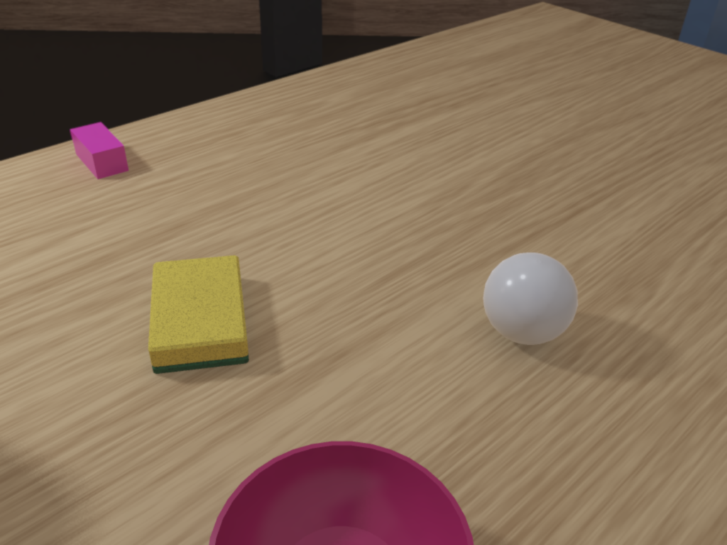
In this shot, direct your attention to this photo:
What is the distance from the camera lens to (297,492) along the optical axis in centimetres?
37.9

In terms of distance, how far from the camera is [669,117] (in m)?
0.844

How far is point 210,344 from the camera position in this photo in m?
0.466

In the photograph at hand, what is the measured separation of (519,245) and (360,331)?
0.185 metres

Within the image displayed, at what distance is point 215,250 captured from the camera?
591 mm

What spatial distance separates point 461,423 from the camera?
44.8 cm

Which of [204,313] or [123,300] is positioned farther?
[123,300]

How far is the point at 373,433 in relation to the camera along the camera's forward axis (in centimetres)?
43.9

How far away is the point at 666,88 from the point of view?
0.919 meters

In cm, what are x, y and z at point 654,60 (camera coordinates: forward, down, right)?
(100.2, -30.8, 42.3)

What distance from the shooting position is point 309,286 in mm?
556

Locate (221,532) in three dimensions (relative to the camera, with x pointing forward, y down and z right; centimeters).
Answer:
(33.9, 12.8, -7.0)

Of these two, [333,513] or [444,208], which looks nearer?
[333,513]

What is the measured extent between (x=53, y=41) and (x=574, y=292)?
2.853 metres

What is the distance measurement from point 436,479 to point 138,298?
0.289 m

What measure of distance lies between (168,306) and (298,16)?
2.220 meters

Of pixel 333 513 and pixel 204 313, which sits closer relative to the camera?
pixel 333 513

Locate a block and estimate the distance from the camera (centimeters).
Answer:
(99, 150), 66.7 centimeters
